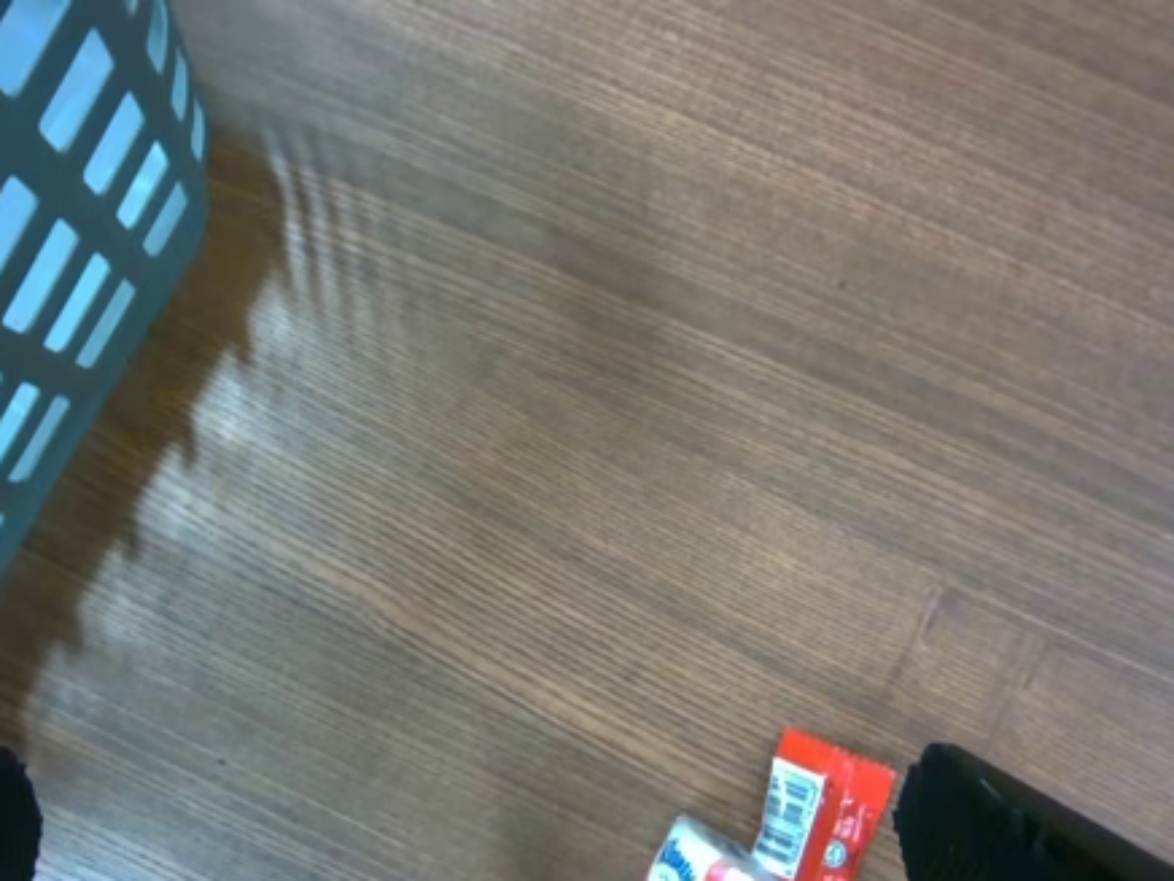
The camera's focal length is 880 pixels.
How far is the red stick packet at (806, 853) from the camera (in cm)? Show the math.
Real span ~ 3.1 cm
Edges: (760, 835), (855, 873)
Span in pixels = sqrt((855 - 760)**2 + (873 - 835)**2) = 102 px
Distance = focal length * real span / span in pixels = 880 * 3.1 / 102 = 26.7 cm
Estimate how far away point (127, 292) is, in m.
0.245
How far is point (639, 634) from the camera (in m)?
0.282
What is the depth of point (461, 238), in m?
0.296
